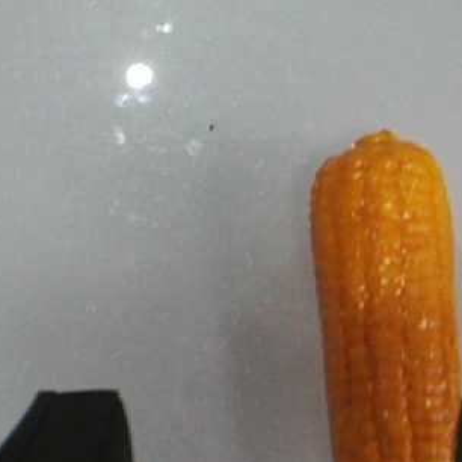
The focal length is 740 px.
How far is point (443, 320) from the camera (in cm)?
21.3
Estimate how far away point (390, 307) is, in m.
0.211
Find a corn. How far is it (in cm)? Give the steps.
Pixel: (381, 212)
Endpoints: (327, 379), (461, 371)
Span in pixels = √((461 − 327)² + (379 − 371)²) = 134 px
Physical span ≈ 3.8 cm
Depth = focal length × physical span ÷ span in pixels = 740 × 3.8 ÷ 134 = 21.0 cm
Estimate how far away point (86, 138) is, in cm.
27.8
